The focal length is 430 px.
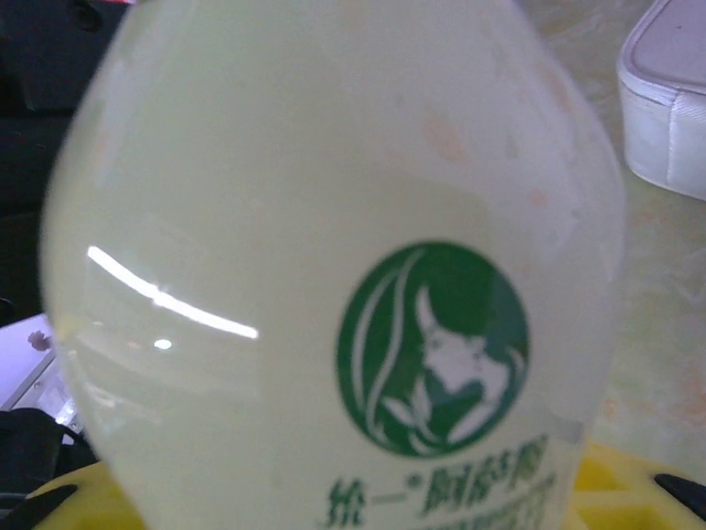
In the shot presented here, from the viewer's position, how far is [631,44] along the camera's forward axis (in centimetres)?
27.3

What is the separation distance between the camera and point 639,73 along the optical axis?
260mm

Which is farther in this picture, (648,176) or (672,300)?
(648,176)

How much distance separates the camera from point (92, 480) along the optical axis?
0.065 m

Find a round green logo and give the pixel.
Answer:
[432, 348]

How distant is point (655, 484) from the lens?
6.0 centimetres

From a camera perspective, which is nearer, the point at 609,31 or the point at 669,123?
the point at 669,123

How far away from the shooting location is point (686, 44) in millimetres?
253

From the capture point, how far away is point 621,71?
268 millimetres

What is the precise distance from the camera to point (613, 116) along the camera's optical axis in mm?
359

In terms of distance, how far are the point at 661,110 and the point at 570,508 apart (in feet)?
0.919

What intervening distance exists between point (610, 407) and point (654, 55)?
21.9cm

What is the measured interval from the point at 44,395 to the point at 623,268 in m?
0.715

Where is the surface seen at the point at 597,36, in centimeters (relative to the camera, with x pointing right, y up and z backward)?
(23.2, 22.0, -40.8)

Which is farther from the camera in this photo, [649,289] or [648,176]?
[648,176]

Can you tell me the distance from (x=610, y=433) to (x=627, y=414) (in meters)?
0.015

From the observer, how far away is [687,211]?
0.969 feet

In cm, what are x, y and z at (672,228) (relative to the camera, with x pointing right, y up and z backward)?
(22.0, 2.6, -29.6)
